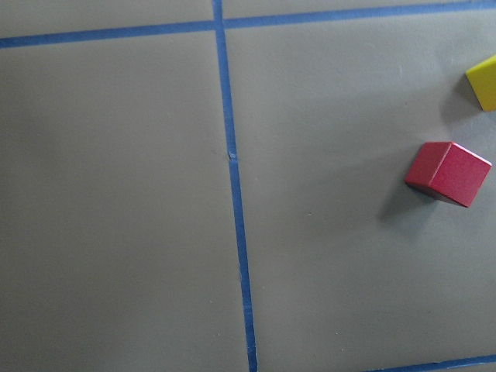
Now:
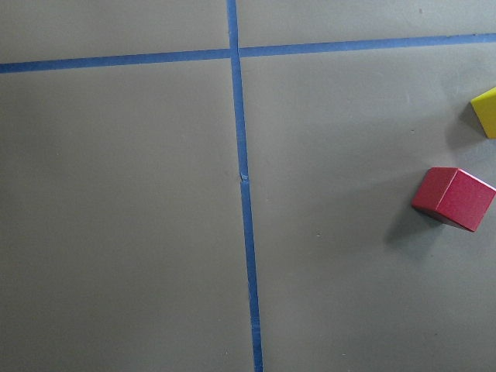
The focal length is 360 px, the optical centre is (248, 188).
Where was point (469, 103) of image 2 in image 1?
[464, 74]
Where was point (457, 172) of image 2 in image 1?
[451, 146]
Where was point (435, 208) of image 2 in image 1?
[429, 183]
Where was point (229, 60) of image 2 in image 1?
[213, 32]
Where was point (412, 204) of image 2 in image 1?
[405, 181]
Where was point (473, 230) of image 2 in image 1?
[467, 206]
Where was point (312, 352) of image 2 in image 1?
[305, 331]
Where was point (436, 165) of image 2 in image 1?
[430, 140]
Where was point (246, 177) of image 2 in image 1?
[235, 155]
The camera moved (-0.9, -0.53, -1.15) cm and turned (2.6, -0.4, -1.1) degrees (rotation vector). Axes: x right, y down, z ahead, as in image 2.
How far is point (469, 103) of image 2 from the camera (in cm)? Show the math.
Same point in image 1: (464, 74)
Lens distortion: small
With the camera's turn undone = (464, 74) rotated by (-2.6, 0.4, 1.1) degrees = (467, 95)
Shift in y = 95 - 103 = -8 px, too small to triangulate
Estimated depth ~ 39.9 cm
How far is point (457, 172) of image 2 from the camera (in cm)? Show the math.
Same point in image 1: (451, 146)
Lens distortion: small
With the camera's turn undone = (451, 146) rotated by (-2.6, 0.4, 1.1) degrees = (454, 166)
Shift in y = 166 - 172 = -6 px, too small to triangulate
Estimated depth ~ 35.5 cm
